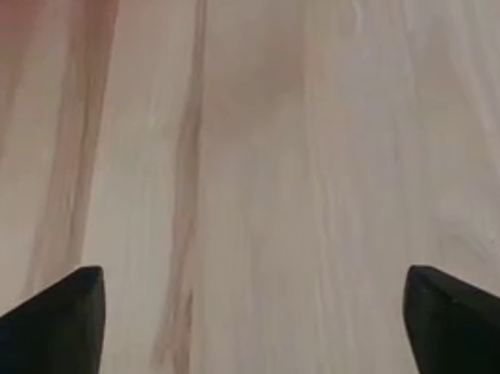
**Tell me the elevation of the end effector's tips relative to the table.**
11.4 cm

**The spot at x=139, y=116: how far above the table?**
0.0 cm

